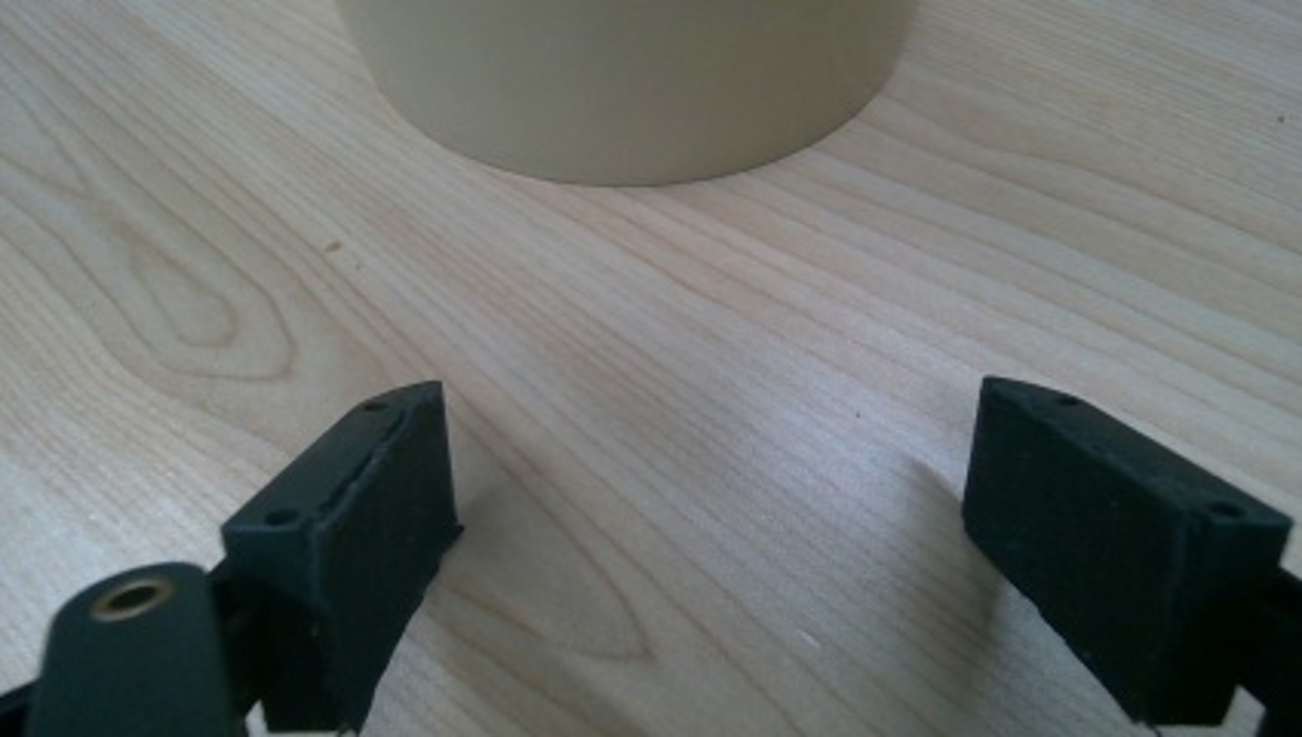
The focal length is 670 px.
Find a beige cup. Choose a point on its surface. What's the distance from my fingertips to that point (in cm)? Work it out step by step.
Where the fingertips would meet: at (702, 407), depth ≈ 11.2 cm
Beige cup: at (581, 90), depth ≈ 11.6 cm
Ahead = object depth - fingertip depth = 11.6 - 11.2 = 0.4 cm
Right of the fingertips ≈ -2.1 cm
Down from the fingertips ≈ -5.5 cm
Straight-line distance = sqrt(ahead^2 + right^2 + down^2) = sqrt(0.4^2 + (-2.1)^2 + (-5.5)^2) = 5.9 cm
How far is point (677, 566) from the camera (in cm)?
9.9
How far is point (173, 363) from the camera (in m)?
0.12
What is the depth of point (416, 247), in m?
0.13
